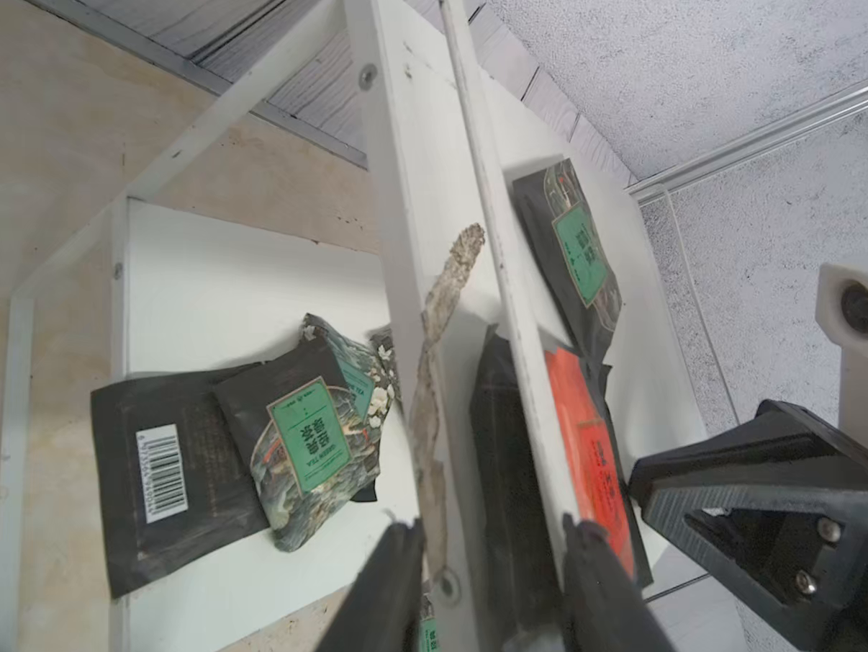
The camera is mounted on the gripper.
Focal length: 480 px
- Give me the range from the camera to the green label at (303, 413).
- ~26.3 centimetres
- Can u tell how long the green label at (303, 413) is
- ~4.9 centimetres
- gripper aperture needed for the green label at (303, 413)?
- ~3.2 centimetres
